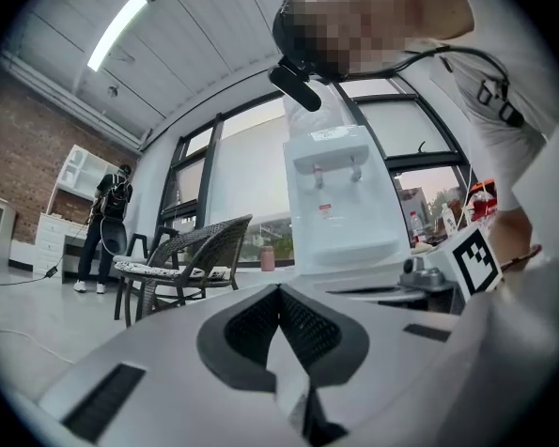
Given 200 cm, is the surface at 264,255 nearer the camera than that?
Yes.
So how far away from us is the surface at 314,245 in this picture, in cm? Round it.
Around 38 cm.
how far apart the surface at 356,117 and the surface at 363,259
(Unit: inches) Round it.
Around 53 in.
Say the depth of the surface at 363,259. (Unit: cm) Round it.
Roughly 30 cm from the viewpoint.
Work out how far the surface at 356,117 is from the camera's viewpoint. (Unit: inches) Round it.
That's 40 in.
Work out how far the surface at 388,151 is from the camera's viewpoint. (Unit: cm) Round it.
Around 93 cm.
